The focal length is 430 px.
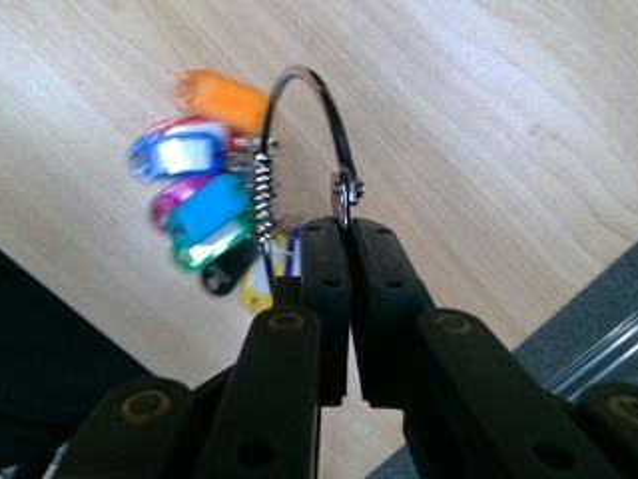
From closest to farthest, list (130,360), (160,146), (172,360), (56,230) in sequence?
1. (160,146)
2. (56,230)
3. (172,360)
4. (130,360)

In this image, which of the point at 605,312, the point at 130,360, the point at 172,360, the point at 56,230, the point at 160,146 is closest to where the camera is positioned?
the point at 160,146

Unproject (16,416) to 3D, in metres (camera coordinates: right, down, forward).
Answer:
(-0.228, 0.133, 0.319)

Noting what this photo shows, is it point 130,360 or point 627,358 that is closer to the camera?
point 130,360

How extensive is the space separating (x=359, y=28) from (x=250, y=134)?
0.073 metres

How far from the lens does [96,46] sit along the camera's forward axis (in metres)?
0.203

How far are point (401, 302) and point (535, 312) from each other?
0.668 feet

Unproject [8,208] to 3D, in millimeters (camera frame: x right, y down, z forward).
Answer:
(-160, -16, 217)

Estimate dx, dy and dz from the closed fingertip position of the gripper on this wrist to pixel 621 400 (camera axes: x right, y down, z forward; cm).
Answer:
(3.3, 1.5, -5.5)

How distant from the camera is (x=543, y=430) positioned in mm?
51

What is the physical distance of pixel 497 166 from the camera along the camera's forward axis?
0.228m

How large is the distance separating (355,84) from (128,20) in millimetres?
112

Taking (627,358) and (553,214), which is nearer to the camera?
(553,214)

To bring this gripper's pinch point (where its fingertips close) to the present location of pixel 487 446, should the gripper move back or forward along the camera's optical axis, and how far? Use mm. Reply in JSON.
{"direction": "back", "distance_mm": 63}

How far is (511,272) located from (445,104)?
99 millimetres

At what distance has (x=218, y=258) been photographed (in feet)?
0.690

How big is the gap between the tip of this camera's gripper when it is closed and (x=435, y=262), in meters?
0.138

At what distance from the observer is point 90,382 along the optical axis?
12.31 inches

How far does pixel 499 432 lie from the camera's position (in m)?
0.050

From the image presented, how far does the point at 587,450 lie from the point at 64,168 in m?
0.238

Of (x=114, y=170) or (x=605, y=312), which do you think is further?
(x=605, y=312)

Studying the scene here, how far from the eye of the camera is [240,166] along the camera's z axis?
21.0 centimetres

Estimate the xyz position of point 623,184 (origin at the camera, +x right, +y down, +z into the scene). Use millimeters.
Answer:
(163, -29, 235)

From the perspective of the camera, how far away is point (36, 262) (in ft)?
0.738

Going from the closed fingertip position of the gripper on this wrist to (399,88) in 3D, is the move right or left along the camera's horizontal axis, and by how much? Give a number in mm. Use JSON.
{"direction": "right", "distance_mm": 34}

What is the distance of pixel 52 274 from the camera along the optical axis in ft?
0.745

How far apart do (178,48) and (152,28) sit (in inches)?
0.58
